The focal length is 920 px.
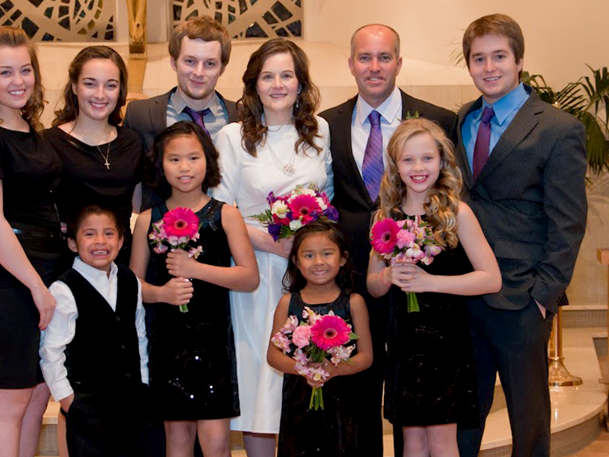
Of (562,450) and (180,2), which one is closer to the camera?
(562,450)

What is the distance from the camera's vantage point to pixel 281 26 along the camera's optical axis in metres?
9.52

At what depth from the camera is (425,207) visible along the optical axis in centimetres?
314

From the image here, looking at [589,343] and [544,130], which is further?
[589,343]

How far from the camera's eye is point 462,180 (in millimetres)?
3206

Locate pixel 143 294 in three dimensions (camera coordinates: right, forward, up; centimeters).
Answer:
(-56, 320, -23)

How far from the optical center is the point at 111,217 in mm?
3119

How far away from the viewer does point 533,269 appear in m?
3.18

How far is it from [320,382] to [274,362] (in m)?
0.19

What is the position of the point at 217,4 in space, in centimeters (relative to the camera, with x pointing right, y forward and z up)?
(-89, 941, 229)

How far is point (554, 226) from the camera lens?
122 inches

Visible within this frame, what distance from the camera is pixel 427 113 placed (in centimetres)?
353

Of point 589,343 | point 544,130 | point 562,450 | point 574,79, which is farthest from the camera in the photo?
point 574,79

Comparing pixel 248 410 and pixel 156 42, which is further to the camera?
pixel 156 42

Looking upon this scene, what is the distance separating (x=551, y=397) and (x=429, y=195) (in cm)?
277

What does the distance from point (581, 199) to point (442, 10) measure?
6.04 meters

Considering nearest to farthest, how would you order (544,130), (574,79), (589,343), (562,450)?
(544,130)
(562,450)
(589,343)
(574,79)

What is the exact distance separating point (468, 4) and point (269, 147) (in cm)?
593

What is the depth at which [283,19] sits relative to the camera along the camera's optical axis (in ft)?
31.3

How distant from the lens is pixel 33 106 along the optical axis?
3.11m

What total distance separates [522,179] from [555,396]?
2.76m

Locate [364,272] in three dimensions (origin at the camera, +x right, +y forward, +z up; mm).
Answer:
(223, 3455, -164)

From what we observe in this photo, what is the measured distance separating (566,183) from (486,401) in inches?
32.1
